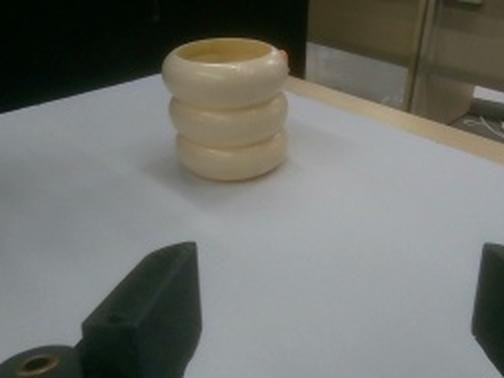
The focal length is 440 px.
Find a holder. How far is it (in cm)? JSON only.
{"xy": [227, 107], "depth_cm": 33.6}
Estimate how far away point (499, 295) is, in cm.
9.5
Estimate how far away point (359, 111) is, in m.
0.572
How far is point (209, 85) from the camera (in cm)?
32.4
